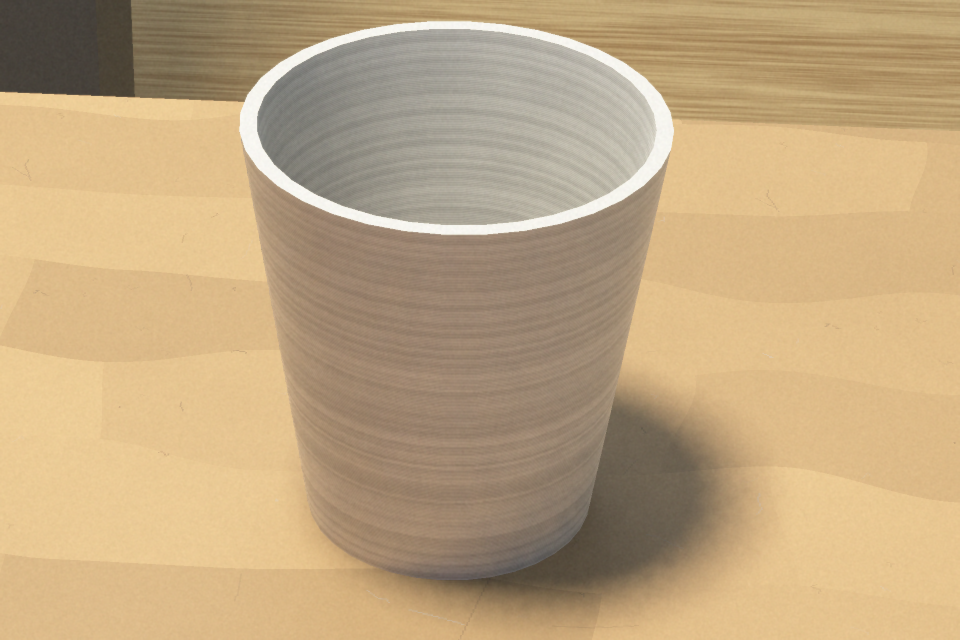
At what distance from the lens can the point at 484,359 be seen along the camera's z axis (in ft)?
1.810

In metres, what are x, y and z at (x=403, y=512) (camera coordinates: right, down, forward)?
(-0.014, 0.034, 0.577)

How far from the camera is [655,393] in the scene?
2.097 ft

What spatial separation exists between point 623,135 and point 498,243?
2.24 inches

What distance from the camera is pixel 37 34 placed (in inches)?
71.85

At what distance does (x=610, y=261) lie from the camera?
55.2cm

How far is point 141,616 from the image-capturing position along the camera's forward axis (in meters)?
0.576

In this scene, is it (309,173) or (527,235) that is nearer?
(527,235)

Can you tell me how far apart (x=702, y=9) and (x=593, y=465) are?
79.80 inches

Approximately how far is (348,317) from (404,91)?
63 mm

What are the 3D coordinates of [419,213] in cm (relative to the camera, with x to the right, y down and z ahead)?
(-1.1, -2.0, 60.9)

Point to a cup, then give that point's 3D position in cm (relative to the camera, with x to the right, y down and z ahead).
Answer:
(453, 324), at (-0.4, 0.1, 54.6)

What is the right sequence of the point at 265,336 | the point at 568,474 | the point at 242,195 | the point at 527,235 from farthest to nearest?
the point at 242,195, the point at 265,336, the point at 568,474, the point at 527,235

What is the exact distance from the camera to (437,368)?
21.76 inches

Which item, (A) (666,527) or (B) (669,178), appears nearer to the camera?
(A) (666,527)

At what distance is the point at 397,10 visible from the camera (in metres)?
2.579

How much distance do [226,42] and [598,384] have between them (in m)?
1.979

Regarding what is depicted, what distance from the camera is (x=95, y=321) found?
0.656m
